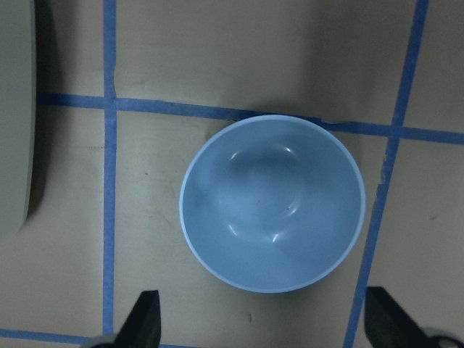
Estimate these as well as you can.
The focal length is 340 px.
tool tip to the blue bowl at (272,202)	0.142 metres
